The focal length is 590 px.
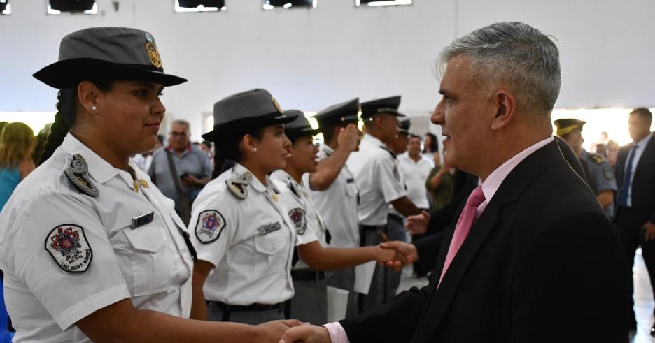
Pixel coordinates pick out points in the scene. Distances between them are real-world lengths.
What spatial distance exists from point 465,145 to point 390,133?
3.56 meters

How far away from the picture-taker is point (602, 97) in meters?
10.6

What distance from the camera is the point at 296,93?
11.2 m

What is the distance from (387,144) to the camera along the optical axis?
16.0ft

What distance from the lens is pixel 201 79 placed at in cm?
1151

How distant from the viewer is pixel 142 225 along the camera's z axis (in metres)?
1.48

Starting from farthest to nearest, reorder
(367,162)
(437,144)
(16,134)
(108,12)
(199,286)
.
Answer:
(108,12), (437,144), (367,162), (16,134), (199,286)

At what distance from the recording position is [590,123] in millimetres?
10837

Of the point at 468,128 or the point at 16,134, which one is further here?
the point at 16,134

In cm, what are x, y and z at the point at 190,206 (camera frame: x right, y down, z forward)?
(-131, 34, 568)

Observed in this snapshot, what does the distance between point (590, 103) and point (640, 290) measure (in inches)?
222

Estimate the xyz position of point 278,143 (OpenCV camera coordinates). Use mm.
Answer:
(-209, -121, 2547)

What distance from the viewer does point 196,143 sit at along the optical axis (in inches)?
352

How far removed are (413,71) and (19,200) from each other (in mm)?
10145

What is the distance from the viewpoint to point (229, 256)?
2283 mm

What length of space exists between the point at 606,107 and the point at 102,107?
35.5 feet

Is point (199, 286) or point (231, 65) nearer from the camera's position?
point (199, 286)

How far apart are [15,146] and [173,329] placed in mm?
2817

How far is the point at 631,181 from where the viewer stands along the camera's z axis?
4.94 metres

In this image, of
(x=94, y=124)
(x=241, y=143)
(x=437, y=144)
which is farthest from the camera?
(x=437, y=144)

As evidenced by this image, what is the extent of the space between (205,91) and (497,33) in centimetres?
1072

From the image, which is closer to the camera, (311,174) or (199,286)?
(199,286)

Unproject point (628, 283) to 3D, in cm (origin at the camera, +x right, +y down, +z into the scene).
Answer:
(49, 18, 96)
